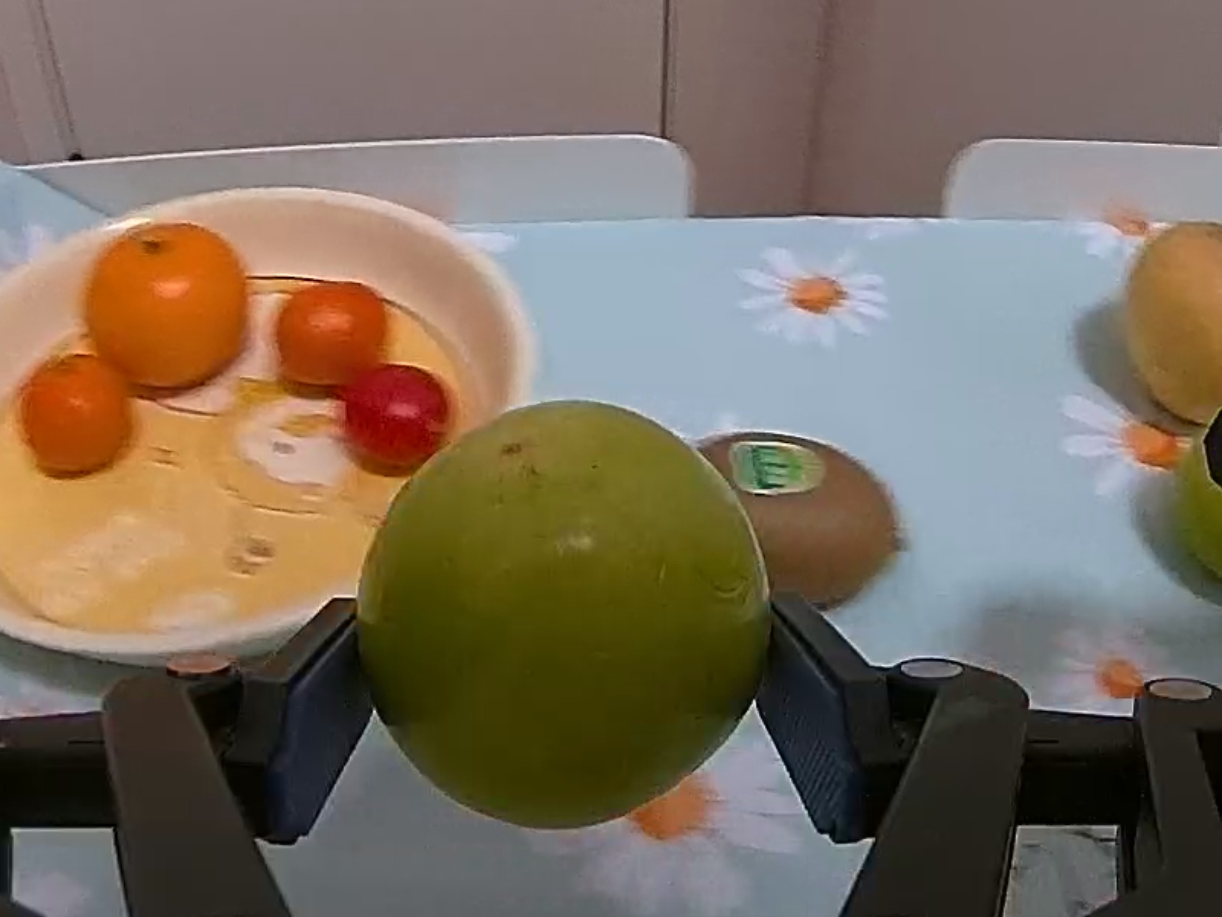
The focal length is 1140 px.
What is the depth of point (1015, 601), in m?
0.30
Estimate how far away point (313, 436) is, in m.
0.34
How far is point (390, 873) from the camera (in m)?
0.24
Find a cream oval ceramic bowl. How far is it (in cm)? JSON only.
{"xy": [484, 285], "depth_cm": 35.6}
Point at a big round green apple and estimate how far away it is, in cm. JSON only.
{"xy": [564, 613], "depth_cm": 11.7}
